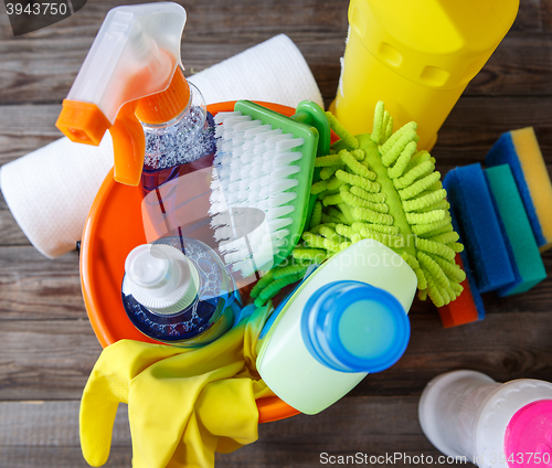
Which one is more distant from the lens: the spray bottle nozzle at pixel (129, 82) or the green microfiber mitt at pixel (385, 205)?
green microfiber mitt
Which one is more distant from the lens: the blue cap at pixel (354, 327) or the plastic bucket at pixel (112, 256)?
plastic bucket
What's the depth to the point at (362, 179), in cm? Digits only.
41.1
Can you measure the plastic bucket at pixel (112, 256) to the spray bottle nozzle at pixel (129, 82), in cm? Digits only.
18.5
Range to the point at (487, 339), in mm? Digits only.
597
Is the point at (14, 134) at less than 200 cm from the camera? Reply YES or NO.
YES
